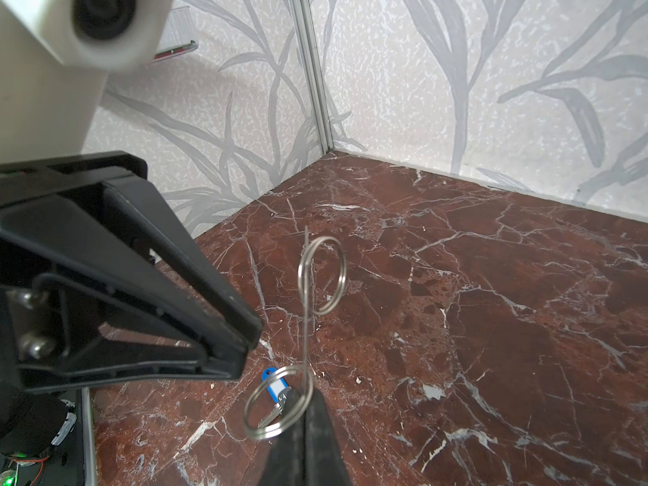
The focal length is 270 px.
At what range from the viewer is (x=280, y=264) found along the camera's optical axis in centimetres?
49.4

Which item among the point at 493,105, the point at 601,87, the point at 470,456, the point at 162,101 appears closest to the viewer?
the point at 470,456

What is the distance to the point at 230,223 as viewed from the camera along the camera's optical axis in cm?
63.5

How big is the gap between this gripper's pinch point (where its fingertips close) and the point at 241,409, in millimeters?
278

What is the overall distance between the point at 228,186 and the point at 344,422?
1.957 feet

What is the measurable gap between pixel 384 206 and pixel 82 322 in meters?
0.514

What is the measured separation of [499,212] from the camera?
47.7 centimetres

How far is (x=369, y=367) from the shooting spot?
329 mm

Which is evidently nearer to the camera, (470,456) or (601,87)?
(470,456)

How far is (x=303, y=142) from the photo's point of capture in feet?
2.684

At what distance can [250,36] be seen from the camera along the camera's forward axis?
0.623 m

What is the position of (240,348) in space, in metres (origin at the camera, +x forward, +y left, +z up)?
(0.091, 0.029, -0.034)

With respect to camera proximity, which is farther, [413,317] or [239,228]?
[239,228]

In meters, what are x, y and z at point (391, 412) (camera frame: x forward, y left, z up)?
(0.291, -0.069, -0.166)

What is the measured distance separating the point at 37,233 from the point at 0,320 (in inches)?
1.30

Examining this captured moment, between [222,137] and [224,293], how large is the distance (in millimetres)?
653

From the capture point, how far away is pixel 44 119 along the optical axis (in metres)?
0.085

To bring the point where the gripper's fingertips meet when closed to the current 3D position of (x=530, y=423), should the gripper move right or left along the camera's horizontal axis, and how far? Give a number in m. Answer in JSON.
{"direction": "right", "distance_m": 0.197}

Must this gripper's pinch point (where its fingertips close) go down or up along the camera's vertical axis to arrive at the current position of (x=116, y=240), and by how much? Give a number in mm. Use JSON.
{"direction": "up", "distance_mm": 52}

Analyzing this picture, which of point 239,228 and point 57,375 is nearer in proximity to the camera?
point 57,375

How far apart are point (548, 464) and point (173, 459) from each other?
1.196ft

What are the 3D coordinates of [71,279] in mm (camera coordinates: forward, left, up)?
(74, 74, -10)

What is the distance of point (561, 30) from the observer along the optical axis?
402mm

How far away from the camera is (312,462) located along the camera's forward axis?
0.062 metres

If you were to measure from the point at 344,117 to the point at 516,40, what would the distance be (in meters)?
0.409

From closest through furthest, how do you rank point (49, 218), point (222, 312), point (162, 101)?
point (49, 218) < point (222, 312) < point (162, 101)

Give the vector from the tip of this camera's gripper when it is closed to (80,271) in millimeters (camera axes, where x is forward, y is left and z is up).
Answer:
(-21, 60, 43)
